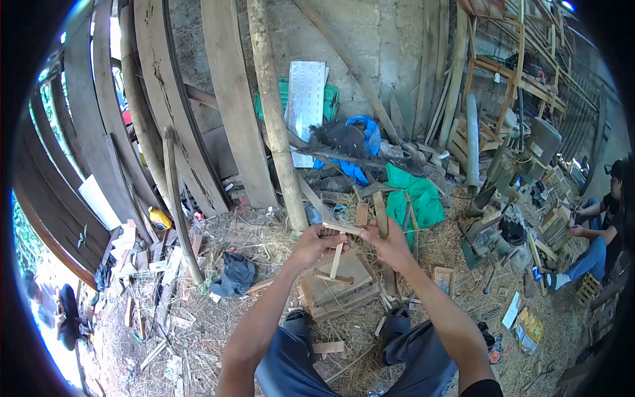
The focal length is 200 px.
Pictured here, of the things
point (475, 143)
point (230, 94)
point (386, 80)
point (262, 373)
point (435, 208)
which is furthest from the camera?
point (386, 80)

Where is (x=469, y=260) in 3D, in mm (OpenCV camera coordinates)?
(699, 274, 779)

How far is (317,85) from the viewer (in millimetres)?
1081

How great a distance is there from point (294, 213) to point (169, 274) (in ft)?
2.708

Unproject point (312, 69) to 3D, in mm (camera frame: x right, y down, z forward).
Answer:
(-75, -816, 1042)

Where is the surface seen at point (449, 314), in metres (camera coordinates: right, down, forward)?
(0.211, 0.187, 0.262)

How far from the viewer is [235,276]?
0.828 metres

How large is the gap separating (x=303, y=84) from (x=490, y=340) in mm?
1664

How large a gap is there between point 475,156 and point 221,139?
163.8 centimetres

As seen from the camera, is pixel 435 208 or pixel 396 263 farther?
pixel 435 208

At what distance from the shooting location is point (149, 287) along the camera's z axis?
80.8 cm

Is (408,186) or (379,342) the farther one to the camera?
(408,186)

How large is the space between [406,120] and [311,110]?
760 millimetres

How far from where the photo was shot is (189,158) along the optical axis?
0.899 meters

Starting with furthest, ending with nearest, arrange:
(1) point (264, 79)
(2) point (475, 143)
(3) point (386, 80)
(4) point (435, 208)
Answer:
(3) point (386, 80)
(2) point (475, 143)
(4) point (435, 208)
(1) point (264, 79)

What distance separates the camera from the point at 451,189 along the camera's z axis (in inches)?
42.31

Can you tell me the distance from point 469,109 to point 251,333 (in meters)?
1.645

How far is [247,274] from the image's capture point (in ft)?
2.786

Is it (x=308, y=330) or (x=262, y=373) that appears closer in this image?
(x=262, y=373)

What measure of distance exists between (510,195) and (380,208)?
0.661m

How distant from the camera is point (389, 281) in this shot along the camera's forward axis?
0.402 metres

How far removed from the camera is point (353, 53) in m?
1.046

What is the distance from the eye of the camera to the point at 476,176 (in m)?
0.969
